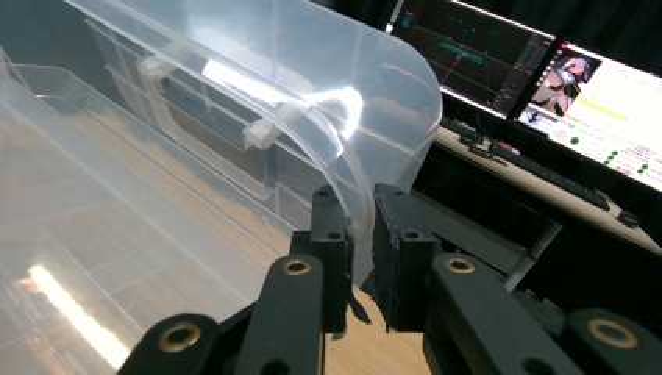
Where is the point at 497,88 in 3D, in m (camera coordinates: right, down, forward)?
(0.680, -0.404, 1.374)

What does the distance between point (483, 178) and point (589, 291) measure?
1.331 meters

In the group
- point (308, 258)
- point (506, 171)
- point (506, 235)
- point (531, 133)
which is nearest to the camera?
point (308, 258)

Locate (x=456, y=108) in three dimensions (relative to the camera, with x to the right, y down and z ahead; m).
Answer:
(0.557, -0.348, 1.493)

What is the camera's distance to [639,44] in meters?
1.180

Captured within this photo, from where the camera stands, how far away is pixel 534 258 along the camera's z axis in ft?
4.705

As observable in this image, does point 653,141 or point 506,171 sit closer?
point 506,171

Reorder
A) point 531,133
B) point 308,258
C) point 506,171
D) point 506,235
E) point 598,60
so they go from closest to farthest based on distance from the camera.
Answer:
point 308,258 < point 506,171 < point 598,60 < point 531,133 < point 506,235

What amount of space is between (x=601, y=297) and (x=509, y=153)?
1.111 meters

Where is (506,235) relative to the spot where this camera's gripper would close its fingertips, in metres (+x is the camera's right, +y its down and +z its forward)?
(0.854, 0.227, 1.542)

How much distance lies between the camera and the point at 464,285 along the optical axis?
0.064m

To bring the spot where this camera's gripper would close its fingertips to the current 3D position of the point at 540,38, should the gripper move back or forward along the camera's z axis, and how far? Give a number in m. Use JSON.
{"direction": "forward", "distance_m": 1.151}

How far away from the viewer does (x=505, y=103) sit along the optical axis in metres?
1.381

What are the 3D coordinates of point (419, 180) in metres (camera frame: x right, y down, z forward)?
(0.489, -0.039, 1.868)

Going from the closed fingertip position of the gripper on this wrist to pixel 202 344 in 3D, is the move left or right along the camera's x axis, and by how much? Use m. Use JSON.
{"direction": "left", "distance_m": 0.028}

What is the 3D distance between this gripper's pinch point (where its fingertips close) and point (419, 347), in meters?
0.374

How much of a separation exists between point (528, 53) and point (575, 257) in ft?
3.632

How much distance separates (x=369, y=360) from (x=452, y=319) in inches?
14.01

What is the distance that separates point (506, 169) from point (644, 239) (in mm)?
423

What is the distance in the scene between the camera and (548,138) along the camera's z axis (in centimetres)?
135.2

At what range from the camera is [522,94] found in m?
1.345

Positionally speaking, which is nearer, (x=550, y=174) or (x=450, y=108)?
(x=550, y=174)

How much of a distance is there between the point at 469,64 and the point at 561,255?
1138mm

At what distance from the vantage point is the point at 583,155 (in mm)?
1320

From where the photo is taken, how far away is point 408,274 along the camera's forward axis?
0.250ft

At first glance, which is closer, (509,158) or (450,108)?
(509,158)

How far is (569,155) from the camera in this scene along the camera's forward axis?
1.371 m
